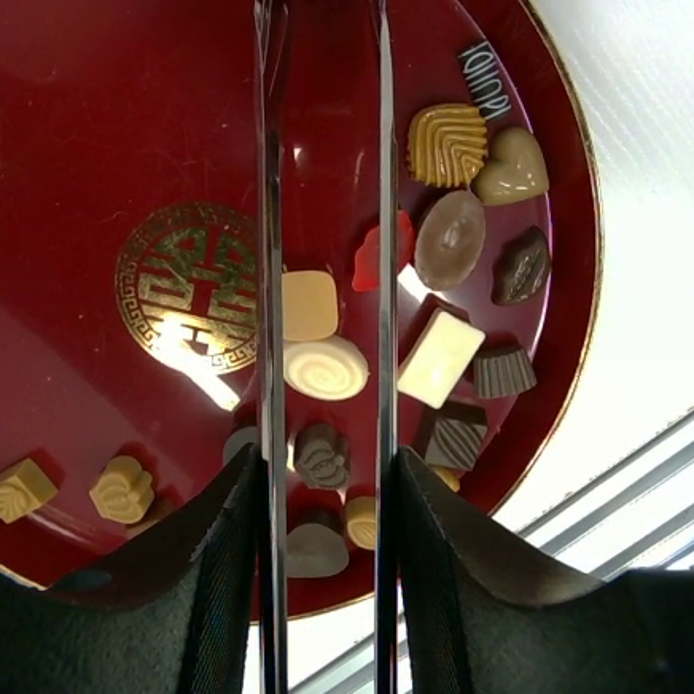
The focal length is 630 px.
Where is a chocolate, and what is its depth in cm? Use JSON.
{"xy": [524, 263], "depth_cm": 23.9}
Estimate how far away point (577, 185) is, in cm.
22.3
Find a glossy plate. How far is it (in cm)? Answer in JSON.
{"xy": [43, 159], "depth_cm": 23.2}
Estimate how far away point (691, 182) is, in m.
0.242
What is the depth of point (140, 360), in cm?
26.2
